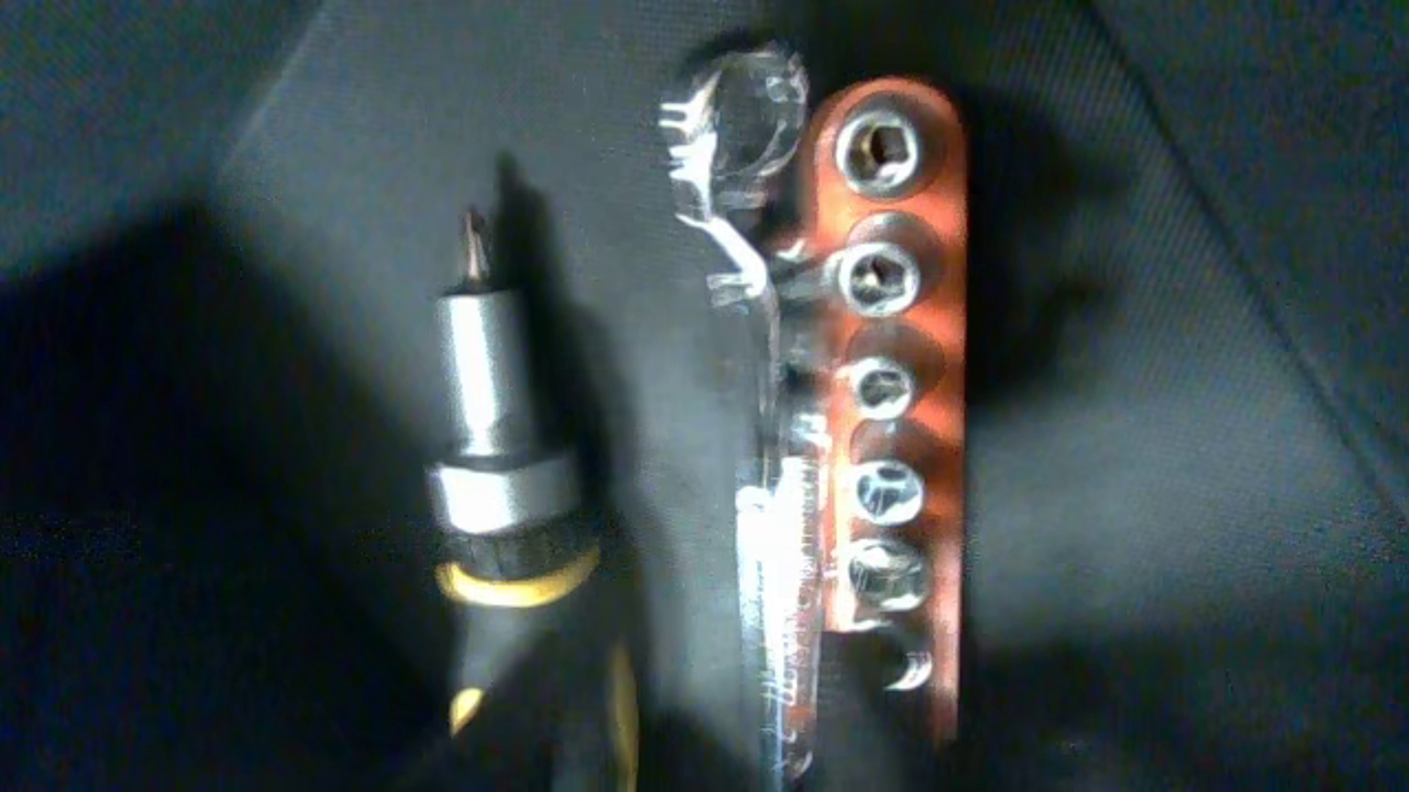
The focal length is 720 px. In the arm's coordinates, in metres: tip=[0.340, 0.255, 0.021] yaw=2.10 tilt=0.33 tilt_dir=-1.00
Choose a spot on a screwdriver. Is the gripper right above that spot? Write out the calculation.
Screwdriver: at (516, 520)
Going straight down, the gripper lands at: (752, 537)
Error right in the image ~ -0.033 m
Error up in the image ~ 0.008 m
Image right, in the arm's axes = (cos(yaw), sin(yaw)) = (cos(2.10), sin(2.10)) = (-0.505, 0.863)
Image up, in the arm's axes = (-sin(yaw), cos(yaw)) = (-0.863, -0.505)
Move = error right * image right + error up * image up = -0.033 * (-0.505, 0.863) + 0.008 * (-0.863, -0.505) = (0.010, -0.033) m
Target = tip + move = (0.340, 0.255) + (0.010, -0.033) = (0.350, 0.222) m
Length of the move = sqrt(0.010**2 + (-0.033)**2) = 0.034 m
Lined up (within 0.02 m)? 0.034 >= 0.02, so no
